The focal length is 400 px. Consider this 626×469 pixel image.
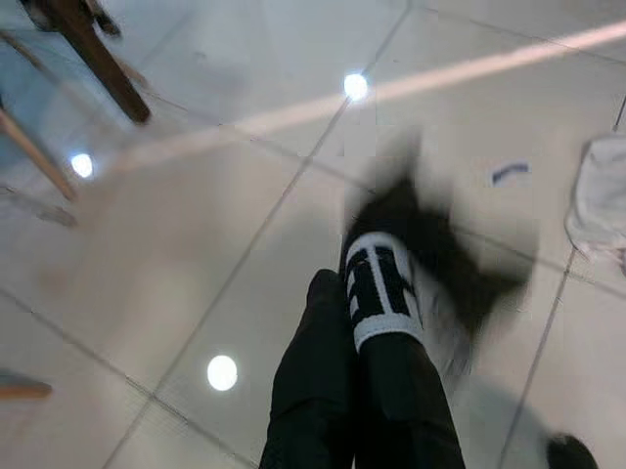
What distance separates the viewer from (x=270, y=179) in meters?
0.879

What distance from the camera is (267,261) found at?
2.658 feet

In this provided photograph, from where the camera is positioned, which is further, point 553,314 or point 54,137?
point 54,137

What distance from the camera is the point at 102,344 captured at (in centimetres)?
78.3

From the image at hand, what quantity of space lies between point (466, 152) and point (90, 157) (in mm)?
870

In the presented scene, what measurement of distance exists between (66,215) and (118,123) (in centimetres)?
26.1

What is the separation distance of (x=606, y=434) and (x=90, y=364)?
0.918 meters

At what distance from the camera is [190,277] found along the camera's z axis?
813 mm

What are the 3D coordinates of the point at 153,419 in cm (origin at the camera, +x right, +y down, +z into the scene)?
(-30.1, 34.0, 71.6)

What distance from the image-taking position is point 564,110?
34.96 inches

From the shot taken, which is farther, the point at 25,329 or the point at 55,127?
the point at 55,127

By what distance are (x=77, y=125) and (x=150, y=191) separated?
0.974ft

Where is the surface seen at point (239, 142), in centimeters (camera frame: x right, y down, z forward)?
(-18.4, -21.4, 92.3)

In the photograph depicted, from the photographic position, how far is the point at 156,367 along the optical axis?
29.72 inches

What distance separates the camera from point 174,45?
1072mm

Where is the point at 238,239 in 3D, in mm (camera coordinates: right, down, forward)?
(-168, 14, 833)

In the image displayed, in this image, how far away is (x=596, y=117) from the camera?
0.877 m

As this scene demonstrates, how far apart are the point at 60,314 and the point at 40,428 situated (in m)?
0.212

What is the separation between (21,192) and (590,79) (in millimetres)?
1344

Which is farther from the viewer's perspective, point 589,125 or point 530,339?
point 589,125

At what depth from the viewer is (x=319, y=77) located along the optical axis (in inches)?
38.56
